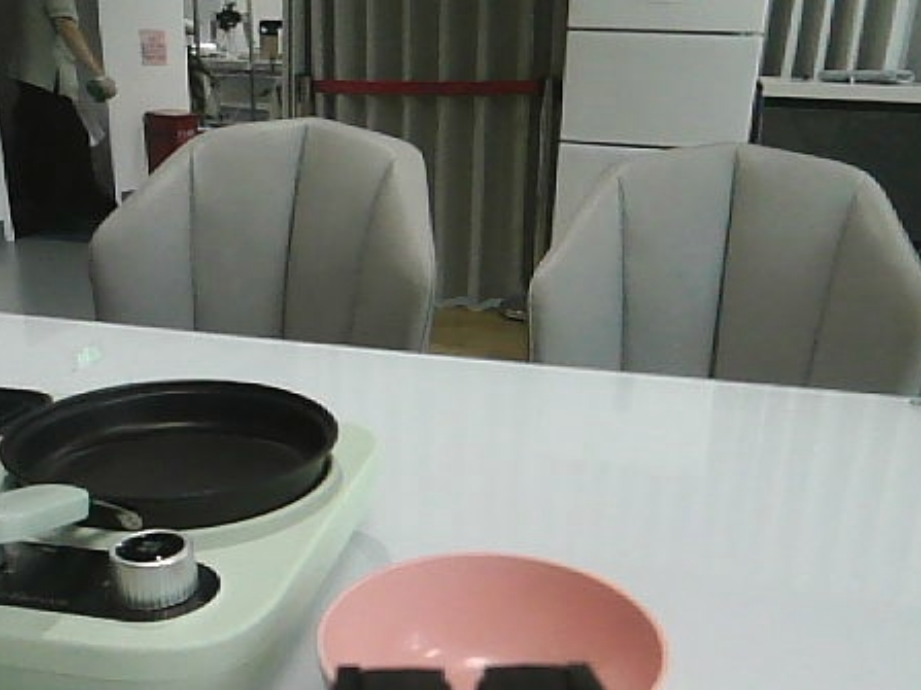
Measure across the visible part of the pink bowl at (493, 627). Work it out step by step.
Actual span ≈ 13.1 cm
Edge pixels: (318, 639), (664, 639)
Span in pixels = 664 - 318 = 346 px
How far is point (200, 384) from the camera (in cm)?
59.0
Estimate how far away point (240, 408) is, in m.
0.58
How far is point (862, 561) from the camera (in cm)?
57.2
